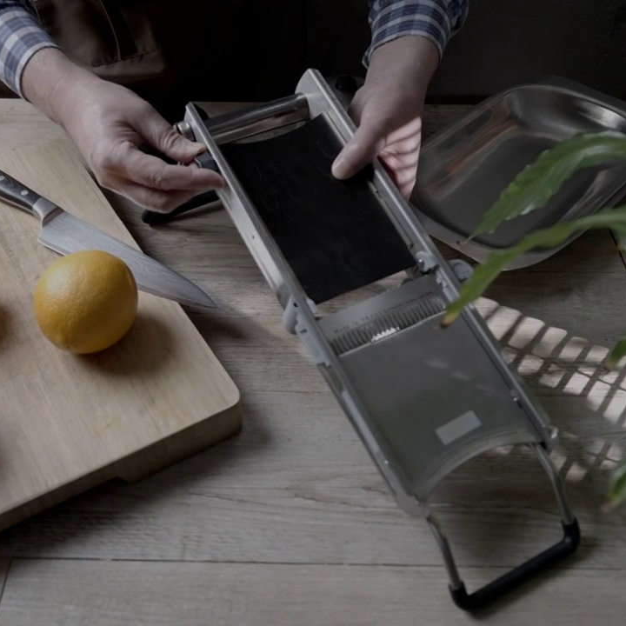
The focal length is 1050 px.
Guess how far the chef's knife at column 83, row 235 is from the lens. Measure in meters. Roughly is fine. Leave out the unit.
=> 0.76
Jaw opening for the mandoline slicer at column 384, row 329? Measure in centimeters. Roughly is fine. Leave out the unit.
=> 11
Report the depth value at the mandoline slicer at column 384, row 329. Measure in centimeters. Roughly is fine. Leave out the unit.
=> 64
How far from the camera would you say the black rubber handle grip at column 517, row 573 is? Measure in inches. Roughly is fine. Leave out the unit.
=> 23
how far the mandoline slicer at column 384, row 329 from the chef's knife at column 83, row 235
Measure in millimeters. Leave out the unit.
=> 248
